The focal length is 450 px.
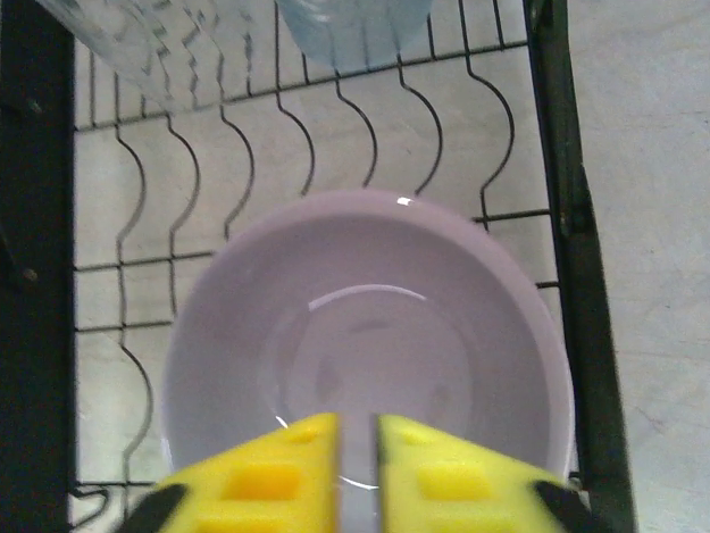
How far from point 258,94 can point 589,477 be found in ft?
0.863

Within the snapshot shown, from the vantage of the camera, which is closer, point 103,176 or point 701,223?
point 701,223

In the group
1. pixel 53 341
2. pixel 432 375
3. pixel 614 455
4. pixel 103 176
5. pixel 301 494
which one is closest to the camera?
pixel 301 494

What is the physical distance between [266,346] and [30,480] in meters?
0.147

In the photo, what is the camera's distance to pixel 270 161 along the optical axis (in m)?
0.260

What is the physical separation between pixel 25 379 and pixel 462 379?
23.0 cm

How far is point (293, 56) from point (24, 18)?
15.4 cm

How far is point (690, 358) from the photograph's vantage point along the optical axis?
0.731 ft

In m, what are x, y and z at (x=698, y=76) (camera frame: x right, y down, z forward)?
(0.180, -0.099, 0.235)

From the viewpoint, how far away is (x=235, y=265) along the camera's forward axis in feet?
0.628

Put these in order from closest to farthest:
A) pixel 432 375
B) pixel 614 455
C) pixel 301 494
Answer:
pixel 301 494, pixel 614 455, pixel 432 375

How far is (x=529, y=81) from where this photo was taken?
0.233 m

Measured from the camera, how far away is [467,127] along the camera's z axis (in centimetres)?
24.1

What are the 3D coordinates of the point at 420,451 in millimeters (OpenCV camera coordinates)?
(11, 30, 72)

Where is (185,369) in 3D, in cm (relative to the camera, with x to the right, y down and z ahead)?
(-7.3, 4.4, 19.0)

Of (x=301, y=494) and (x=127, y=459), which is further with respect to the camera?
(x=127, y=459)

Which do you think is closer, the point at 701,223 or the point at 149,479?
the point at 701,223

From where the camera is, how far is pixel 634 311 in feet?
0.755

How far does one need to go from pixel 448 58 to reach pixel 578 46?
74 millimetres

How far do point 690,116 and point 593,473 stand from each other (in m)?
0.187

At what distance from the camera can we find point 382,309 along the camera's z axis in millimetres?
231

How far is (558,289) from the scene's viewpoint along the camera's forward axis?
0.217 metres

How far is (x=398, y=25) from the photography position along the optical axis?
234mm
